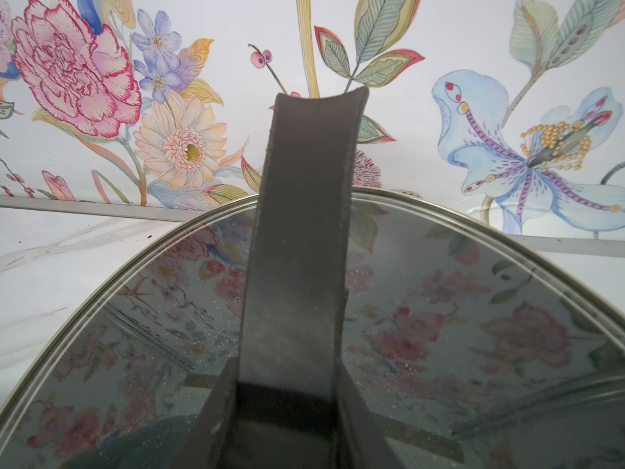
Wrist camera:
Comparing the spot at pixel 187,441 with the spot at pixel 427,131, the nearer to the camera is the spot at pixel 187,441.
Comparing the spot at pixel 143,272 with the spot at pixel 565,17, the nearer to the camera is the spot at pixel 143,272.
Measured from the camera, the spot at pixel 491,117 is 9in away.
